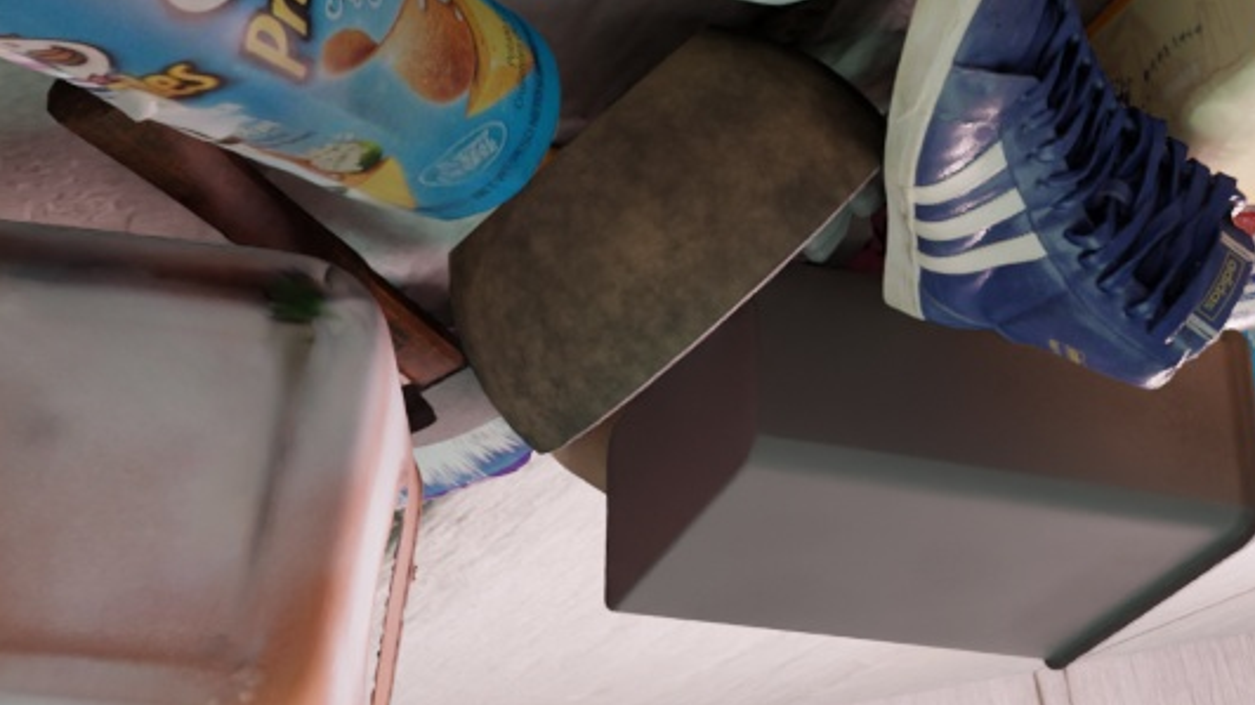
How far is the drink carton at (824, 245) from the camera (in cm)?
85.2
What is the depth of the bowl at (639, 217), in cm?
72.4
